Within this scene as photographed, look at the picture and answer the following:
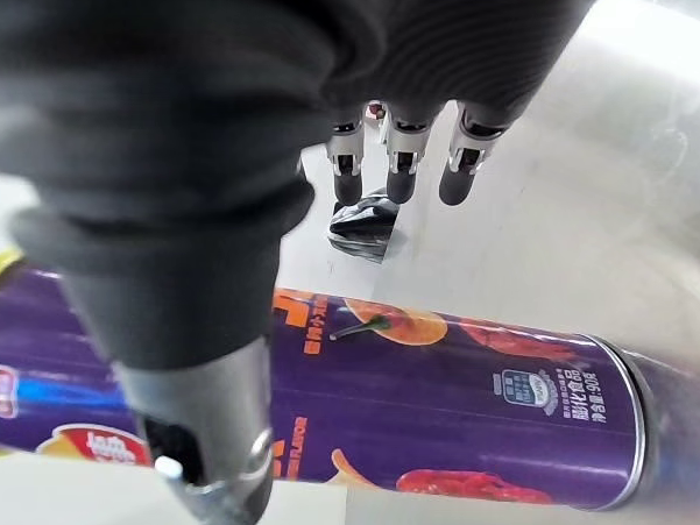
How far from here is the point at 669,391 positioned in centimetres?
13.4

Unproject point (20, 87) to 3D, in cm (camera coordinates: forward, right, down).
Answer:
(4.1, -3.9, -2.1)

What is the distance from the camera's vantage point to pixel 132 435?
0.327 ft

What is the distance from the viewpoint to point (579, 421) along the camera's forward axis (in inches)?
4.69

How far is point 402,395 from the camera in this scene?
111 mm

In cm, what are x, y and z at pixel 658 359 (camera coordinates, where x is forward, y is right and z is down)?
(14.4, 12.6, 3.9)

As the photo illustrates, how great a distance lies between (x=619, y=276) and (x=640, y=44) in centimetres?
13.2

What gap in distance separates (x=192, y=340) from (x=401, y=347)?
0.235 feet

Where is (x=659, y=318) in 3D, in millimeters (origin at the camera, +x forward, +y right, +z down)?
(148, 129, 23)

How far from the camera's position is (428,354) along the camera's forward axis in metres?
0.116

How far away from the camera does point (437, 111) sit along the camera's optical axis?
0.400 ft

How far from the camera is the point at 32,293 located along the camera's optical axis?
96mm

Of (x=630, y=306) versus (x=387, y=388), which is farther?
(x=630, y=306)

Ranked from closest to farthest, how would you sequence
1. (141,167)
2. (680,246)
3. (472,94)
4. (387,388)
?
1. (141,167)
2. (472,94)
3. (387,388)
4. (680,246)

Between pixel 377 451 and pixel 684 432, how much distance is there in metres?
0.113

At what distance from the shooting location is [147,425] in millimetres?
70

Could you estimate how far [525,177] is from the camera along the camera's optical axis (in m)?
0.278

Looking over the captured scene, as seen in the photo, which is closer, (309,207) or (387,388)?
(309,207)

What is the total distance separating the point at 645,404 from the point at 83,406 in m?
0.185

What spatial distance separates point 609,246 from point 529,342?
0.304 feet

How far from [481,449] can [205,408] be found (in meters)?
0.089

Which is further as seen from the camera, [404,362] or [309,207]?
[404,362]

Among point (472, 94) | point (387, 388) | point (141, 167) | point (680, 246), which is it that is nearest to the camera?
point (141, 167)
